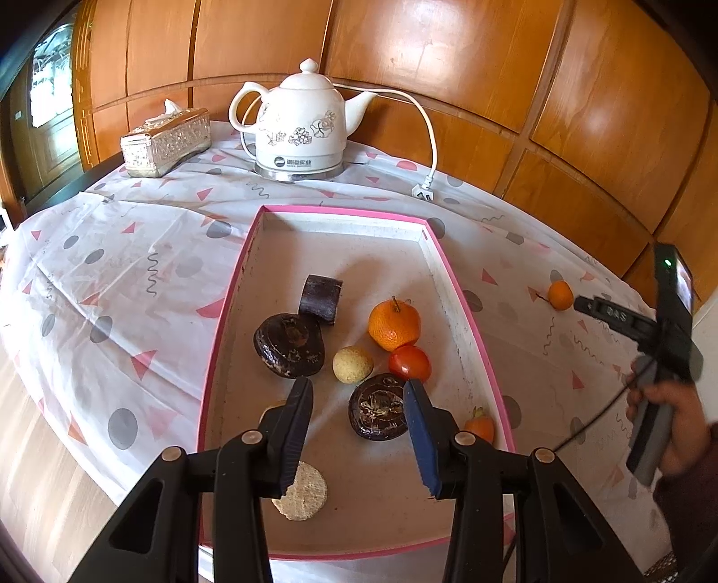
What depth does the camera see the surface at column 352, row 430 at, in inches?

6.4 in.

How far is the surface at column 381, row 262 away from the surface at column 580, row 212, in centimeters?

43.9 cm.

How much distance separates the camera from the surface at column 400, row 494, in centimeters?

14.0 cm.

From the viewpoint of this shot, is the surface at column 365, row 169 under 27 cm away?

No.

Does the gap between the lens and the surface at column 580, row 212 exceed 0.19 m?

Yes.

